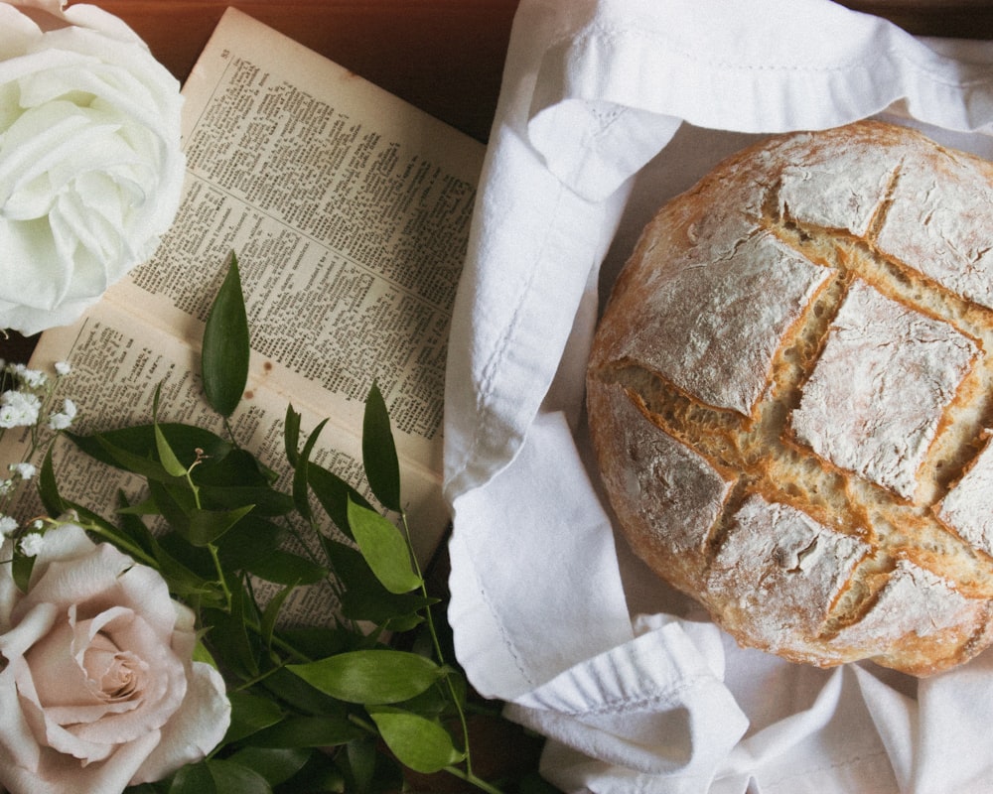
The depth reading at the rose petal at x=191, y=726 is 44.8 cm.
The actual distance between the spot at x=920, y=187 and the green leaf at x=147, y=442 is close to 28.9 cm.
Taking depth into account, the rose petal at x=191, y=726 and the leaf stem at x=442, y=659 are 9.5 cm apart.
